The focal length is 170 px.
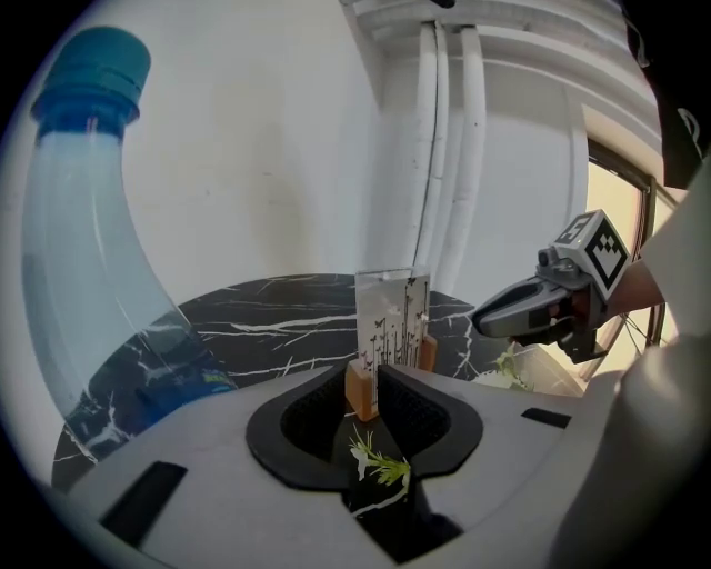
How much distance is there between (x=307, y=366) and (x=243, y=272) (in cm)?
32.5

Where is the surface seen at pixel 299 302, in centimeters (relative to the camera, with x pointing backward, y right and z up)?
(-33.5, -12.2, -3.9)

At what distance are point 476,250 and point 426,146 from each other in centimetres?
46.9

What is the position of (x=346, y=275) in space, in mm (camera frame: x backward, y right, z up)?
(-516, -38, 28)

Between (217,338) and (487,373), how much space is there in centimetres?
40.6

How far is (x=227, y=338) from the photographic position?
21.0 cm

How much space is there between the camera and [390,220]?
2.591ft

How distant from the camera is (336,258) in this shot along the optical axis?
27.80 inches

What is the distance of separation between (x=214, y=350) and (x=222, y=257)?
0.787 ft

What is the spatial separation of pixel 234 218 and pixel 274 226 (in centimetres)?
11.5

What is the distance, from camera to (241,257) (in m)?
0.368

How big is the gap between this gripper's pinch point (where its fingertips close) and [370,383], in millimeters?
36

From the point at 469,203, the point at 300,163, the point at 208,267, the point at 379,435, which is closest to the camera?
the point at 379,435

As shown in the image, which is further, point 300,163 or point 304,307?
point 300,163

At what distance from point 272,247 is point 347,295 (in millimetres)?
256

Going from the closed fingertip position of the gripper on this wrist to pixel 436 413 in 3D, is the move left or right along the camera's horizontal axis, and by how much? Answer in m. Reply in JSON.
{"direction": "right", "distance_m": 0.021}

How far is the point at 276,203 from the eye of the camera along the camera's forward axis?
0.410 metres

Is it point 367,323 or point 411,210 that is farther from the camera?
point 411,210

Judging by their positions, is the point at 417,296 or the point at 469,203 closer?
the point at 417,296

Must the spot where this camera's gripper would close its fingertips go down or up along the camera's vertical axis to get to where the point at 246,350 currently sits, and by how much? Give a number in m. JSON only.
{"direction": "down", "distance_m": 0.039}

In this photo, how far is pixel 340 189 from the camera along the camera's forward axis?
0.610m

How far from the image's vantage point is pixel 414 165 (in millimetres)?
534

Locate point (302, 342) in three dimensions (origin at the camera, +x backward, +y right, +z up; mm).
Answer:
(-233, -82, -87)

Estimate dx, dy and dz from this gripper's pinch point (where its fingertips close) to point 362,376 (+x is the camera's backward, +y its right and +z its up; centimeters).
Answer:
(-1.7, -0.4, -2.2)

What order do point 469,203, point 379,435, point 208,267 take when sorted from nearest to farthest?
1. point 379,435
2. point 208,267
3. point 469,203

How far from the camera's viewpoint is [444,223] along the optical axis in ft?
1.872

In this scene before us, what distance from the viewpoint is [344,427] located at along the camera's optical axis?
13.0 centimetres
